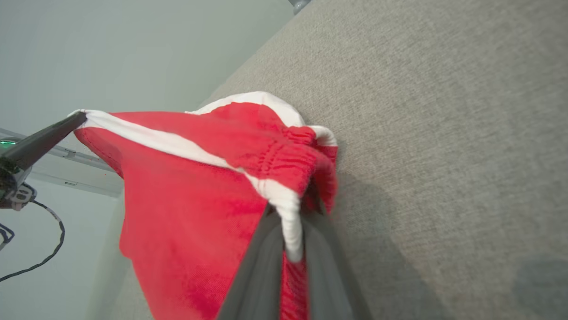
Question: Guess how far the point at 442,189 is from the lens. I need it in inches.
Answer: 3.6 in.

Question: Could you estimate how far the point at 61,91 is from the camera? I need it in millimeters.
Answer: 626 mm.

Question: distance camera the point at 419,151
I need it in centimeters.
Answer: 10.3 cm.

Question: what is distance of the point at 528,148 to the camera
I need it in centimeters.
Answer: 7.8 cm.

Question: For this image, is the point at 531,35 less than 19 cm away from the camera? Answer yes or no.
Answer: Yes.

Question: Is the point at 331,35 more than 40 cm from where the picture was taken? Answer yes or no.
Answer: No.

